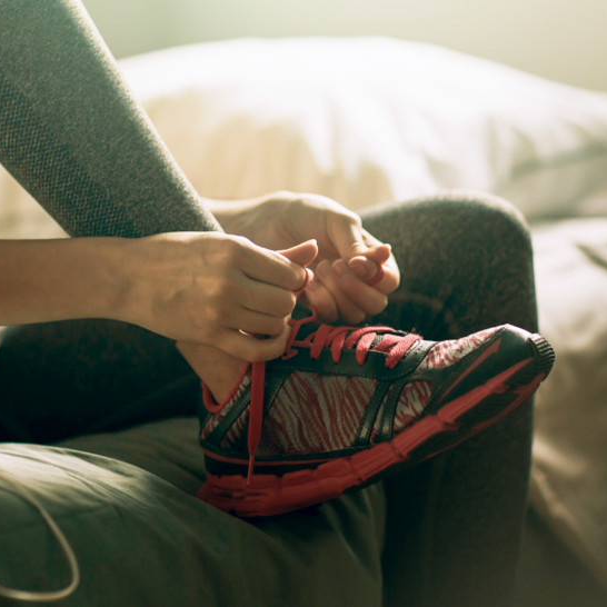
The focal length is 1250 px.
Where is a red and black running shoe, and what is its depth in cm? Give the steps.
Position in the image: (356, 411)
Edges: (206, 459), (550, 349)
Size in the image = √((550 - 206)² + (459 - 349)²) = 361 px
True size ≈ 26.7 cm
Depth = focal length × true size / size in the image = 1250 × 26.7 / 361 = 92.5 cm
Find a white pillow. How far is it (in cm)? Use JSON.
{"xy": [378, 125], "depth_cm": 151.3}
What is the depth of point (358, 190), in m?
1.418
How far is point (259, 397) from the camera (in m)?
0.948
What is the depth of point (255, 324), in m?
0.920
